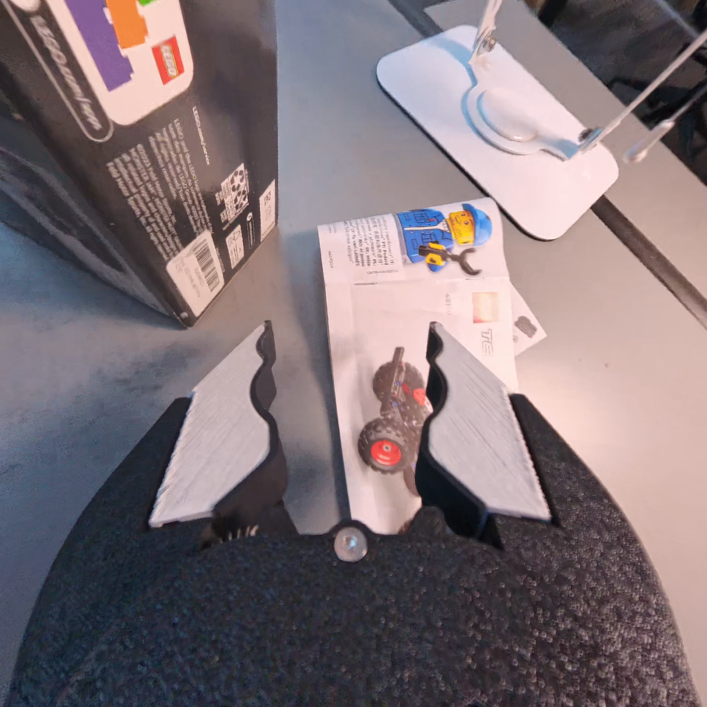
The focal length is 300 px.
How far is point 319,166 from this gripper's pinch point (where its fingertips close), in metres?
0.149

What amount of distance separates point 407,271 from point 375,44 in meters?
0.254

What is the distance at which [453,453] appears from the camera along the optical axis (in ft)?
0.238

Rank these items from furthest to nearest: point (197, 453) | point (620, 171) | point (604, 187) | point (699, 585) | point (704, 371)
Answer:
point (620, 171)
point (604, 187)
point (704, 371)
point (699, 585)
point (197, 453)

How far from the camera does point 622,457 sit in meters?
0.212

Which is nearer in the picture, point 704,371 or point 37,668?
point 37,668

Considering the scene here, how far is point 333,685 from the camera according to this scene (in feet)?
0.124

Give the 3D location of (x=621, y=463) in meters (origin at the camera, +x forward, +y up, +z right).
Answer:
(0.211, -0.078, 0.190)

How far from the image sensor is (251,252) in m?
0.185

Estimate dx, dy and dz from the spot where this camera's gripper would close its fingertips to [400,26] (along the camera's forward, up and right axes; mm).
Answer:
(141, 309, 46)

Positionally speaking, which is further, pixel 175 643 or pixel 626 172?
pixel 626 172

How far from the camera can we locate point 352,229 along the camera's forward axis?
190mm

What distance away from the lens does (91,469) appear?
14.3cm

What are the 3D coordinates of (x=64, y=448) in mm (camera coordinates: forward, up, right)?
(143, -46, -139)

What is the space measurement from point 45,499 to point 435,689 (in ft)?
0.597

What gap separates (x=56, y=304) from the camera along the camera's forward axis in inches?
6.27

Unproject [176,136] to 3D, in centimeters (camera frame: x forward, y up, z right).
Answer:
(9.1, 6.7, -5.4)

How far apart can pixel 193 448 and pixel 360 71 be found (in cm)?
33.7

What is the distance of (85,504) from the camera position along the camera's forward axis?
139mm

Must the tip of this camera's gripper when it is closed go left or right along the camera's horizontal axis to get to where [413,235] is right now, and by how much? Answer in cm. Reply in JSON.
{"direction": "right", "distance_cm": 3.9}

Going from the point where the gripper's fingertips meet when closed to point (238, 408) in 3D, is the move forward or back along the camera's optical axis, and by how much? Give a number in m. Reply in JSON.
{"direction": "back", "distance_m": 0.068}

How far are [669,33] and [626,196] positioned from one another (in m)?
3.365

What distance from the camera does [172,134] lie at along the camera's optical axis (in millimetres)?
90

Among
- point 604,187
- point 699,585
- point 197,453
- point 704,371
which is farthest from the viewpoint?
point 604,187

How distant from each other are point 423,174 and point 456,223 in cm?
8.0

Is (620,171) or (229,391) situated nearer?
(229,391)

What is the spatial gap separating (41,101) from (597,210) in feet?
1.242
